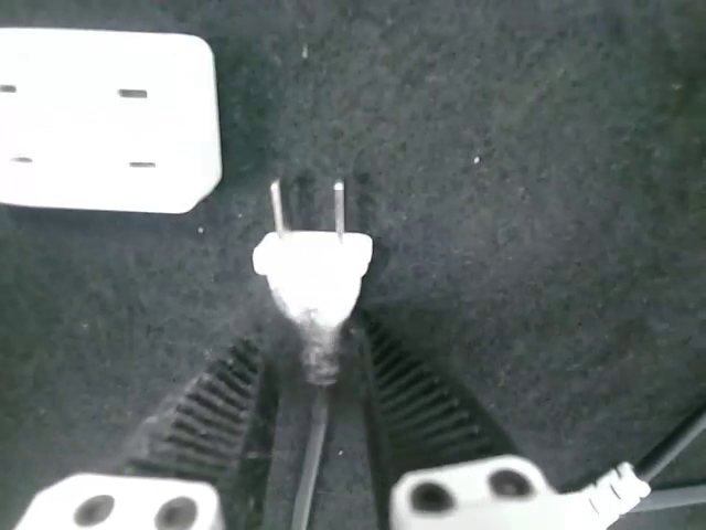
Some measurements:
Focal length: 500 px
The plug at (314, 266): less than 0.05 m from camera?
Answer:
nope
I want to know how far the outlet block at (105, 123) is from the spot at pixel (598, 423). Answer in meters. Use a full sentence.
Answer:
The direct distance between the outlet block at (105, 123) and the spot at pixel (598, 423) works out to 0.135 m.
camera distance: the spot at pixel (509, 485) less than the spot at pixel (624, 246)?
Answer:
yep
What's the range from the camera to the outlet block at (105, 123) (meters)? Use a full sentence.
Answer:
Seen from the camera, the outlet block at (105, 123) lies at a depth of 0.084 m.
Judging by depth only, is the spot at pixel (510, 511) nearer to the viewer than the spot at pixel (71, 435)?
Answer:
yep
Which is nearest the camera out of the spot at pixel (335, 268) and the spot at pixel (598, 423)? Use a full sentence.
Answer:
Out of the spot at pixel (335, 268) and the spot at pixel (598, 423), closest to the camera is the spot at pixel (335, 268).
